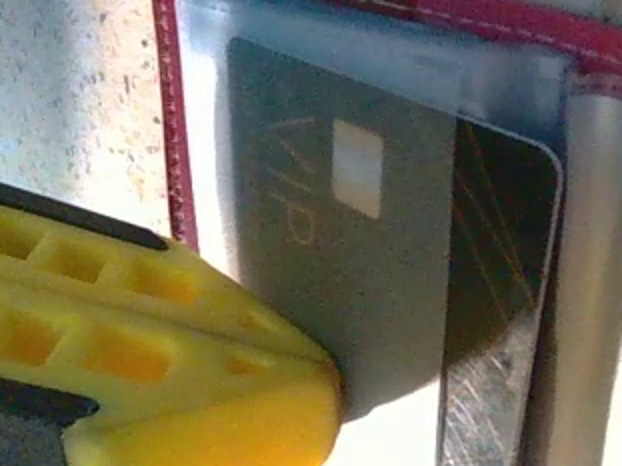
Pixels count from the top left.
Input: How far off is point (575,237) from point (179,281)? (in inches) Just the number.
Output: 2.5
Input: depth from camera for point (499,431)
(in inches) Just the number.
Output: 3.6
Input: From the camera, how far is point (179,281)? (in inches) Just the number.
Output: 4.7
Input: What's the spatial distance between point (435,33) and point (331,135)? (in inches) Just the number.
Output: 0.8
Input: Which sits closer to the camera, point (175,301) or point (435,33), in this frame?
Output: point (435,33)
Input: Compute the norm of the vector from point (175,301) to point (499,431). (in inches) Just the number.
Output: 2.0
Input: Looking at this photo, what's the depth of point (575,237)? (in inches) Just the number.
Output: 3.0
